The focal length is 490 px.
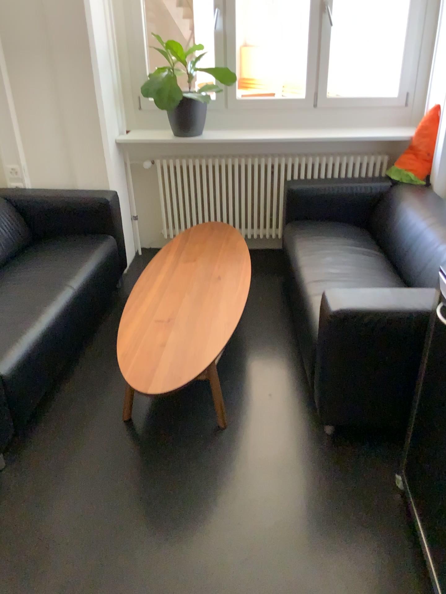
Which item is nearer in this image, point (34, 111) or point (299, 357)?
point (299, 357)

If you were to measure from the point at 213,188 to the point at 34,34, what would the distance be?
4.75ft

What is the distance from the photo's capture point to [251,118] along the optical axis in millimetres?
3471

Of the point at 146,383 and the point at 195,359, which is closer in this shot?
the point at 146,383

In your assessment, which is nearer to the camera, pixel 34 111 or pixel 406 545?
pixel 406 545

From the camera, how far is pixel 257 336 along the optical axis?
2787 mm

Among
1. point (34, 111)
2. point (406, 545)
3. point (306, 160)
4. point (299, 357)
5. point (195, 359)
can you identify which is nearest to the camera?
point (406, 545)

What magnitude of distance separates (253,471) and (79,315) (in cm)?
125

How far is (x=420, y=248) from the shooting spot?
233cm

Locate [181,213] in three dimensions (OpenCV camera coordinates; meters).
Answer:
(-0.30, -0.57, 3.67)

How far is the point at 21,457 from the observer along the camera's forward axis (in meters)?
2.01

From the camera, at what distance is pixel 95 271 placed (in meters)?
2.73

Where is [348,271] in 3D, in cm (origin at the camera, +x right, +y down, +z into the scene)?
(62, -9, 243)

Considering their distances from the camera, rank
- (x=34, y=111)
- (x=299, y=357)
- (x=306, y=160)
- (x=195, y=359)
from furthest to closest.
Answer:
(x=306, y=160)
(x=34, y=111)
(x=299, y=357)
(x=195, y=359)

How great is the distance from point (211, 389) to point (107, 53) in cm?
226

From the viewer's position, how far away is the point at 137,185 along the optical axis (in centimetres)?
356

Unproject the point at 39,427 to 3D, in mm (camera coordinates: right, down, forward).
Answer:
(-802, 600, 2162)

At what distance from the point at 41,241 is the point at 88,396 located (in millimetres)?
1215

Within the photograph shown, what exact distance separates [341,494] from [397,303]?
73cm

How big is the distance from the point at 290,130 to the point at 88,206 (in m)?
1.50

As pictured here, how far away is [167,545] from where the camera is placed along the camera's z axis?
64.4 inches

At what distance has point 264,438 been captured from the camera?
81.9 inches

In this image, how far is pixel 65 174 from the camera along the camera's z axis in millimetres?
3256
